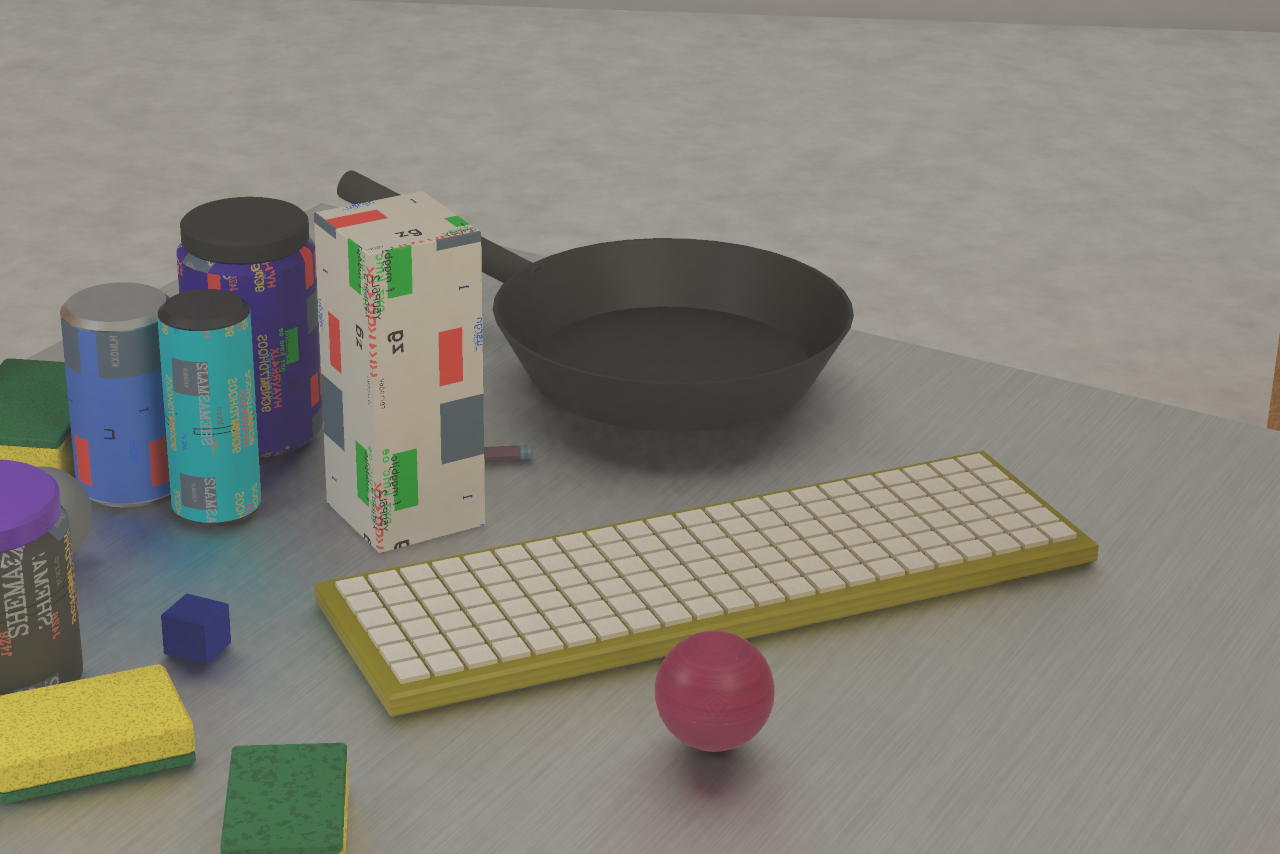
The depth of the can near column 210, row 406 is 4.9 feet.
The camera is separated from the ball near column 714, row 691 by 4.3 feet.
The image puts the block near column 196, row 629 at a depth of 4.6 feet.
Of point column 848, row 690 and point column 858, row 355, the lower depth value goes to point column 848, row 690.
Looking through the camera, point column 470, row 291 is about 4.8 feet away.
The distance between the lens and the pan near column 662, row 326 is 5.9 feet.
Seen from the camera, point column 311, row 41 lies further off than point column 1145, row 594 by about 9.5 feet.
